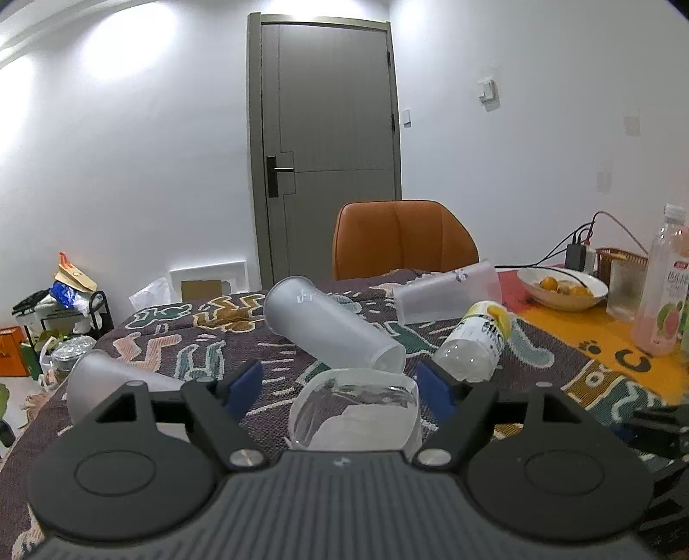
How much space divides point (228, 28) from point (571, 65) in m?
1.72

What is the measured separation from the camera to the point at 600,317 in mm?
430

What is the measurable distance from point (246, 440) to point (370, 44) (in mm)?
2135

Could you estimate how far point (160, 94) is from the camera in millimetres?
1309

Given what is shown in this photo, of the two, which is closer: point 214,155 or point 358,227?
point 358,227

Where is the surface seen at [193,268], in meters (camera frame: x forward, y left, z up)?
(1.622, 0.804, 0.107)

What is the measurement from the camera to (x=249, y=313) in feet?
1.63

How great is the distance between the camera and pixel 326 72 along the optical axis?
1.53m

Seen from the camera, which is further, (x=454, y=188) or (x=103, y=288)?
(x=103, y=288)

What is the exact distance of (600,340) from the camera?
360 mm

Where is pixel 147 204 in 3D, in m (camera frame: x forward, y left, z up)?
(1.472, 1.057, 0.453)

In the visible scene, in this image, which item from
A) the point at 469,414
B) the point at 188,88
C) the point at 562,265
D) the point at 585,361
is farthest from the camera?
the point at 188,88

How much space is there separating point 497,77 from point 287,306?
1161 millimetres

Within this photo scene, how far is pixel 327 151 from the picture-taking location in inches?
66.12

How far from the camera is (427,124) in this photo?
1.44 meters

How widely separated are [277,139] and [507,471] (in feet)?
5.87

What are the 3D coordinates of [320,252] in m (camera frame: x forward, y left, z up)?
(1.833, 0.118, 0.206)

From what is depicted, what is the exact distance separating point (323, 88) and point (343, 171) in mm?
517

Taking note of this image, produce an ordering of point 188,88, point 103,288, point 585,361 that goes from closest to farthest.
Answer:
point 585,361 → point 188,88 → point 103,288

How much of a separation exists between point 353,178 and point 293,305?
1.54 meters

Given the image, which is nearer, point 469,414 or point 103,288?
point 469,414

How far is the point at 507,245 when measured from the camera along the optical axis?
3.553ft

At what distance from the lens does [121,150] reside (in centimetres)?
133.4
